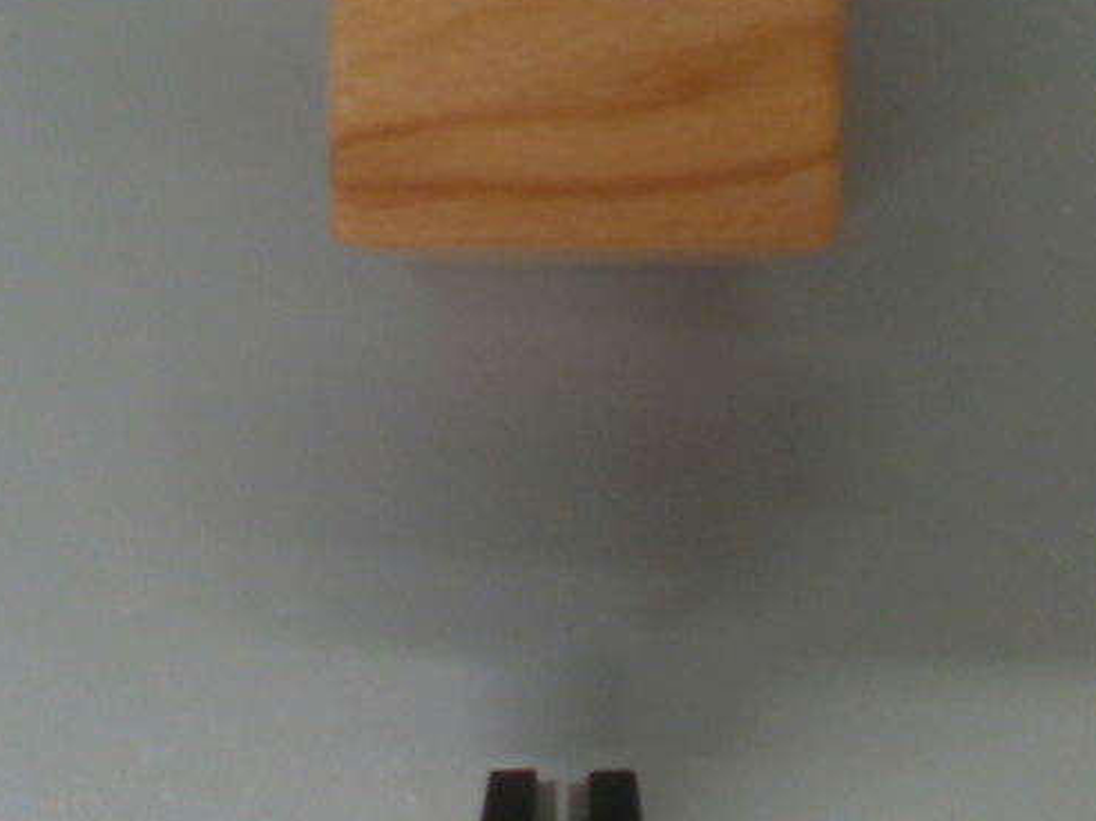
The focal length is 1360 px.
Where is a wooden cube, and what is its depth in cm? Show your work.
Pixel: (585, 61)
Edges: (333, 31), (840, 31)
Size in the image = 840 − 333 = 507 px
True size ≈ 4.3 cm
Depth = focal length × true size / size in the image = 1360 × 4.3 / 507 = 11.5 cm
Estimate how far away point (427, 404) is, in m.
0.161
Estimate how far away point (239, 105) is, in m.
0.159
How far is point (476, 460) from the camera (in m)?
0.161
